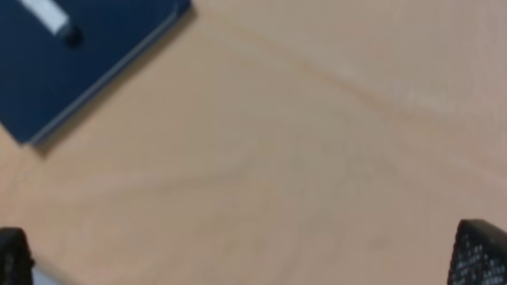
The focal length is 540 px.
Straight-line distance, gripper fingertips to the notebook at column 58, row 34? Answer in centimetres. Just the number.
28.9

